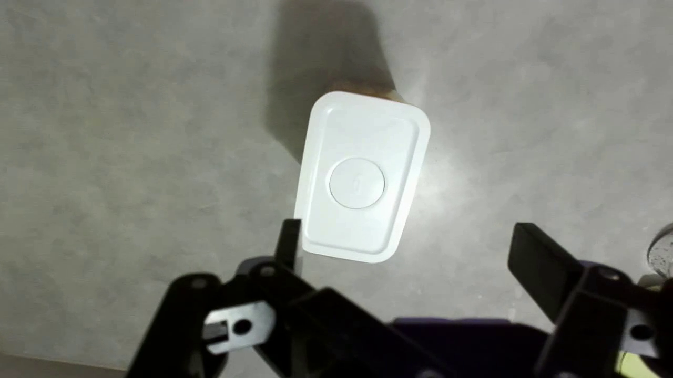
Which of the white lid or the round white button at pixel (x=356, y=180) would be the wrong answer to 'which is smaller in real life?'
the white lid

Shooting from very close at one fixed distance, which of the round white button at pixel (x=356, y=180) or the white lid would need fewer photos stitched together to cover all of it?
the round white button

